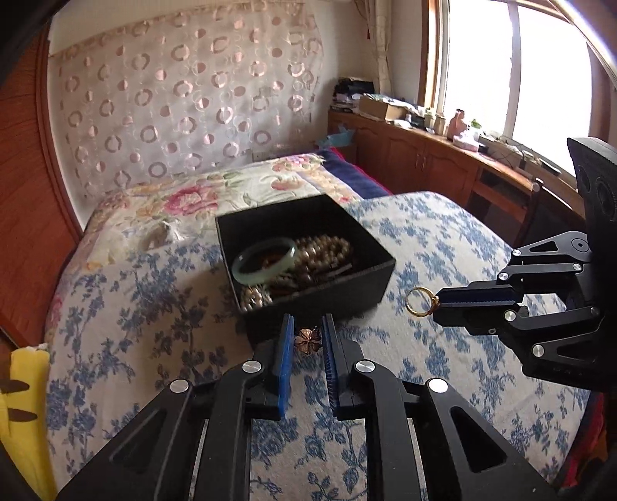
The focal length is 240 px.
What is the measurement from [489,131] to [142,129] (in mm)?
2609

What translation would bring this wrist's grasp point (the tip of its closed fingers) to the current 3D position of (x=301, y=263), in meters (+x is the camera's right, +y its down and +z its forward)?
(-0.006, -0.034, 0.090)

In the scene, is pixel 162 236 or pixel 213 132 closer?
pixel 162 236

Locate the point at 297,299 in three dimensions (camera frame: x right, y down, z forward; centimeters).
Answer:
(-0.7, 2.5, 15.7)

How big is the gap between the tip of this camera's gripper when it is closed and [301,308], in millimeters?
35

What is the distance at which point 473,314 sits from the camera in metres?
0.11

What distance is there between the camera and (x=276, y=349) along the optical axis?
3.65 inches

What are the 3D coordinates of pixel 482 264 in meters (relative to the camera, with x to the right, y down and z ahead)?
(0.245, 0.004, 0.268)

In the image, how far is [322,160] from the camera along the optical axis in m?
1.33

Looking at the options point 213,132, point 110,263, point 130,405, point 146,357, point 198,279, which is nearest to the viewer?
point 130,405

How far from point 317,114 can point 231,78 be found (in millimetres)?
870

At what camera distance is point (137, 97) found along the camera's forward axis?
110.7cm

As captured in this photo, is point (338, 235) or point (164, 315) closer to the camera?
point (164, 315)

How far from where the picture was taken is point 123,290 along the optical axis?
22.0 centimetres

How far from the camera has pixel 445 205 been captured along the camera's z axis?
0.39m

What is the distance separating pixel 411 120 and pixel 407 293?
5.834 ft

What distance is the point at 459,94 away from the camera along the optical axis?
1.24m

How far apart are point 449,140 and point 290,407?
5.452 feet

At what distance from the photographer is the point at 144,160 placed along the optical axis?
1463mm

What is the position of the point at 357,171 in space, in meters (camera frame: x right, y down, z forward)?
(0.269, -0.496, 1.207)

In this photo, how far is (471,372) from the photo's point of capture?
16.1 cm

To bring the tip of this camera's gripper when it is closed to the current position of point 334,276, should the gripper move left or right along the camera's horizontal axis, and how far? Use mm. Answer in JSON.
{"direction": "right", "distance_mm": 24}

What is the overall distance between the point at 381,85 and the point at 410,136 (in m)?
0.76

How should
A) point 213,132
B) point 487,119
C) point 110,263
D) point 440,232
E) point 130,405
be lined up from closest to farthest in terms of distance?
point 130,405
point 440,232
point 110,263
point 487,119
point 213,132

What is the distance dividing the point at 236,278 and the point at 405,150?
5.197ft

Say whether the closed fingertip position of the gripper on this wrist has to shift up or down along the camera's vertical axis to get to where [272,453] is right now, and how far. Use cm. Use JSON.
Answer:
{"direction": "down", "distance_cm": 9.5}
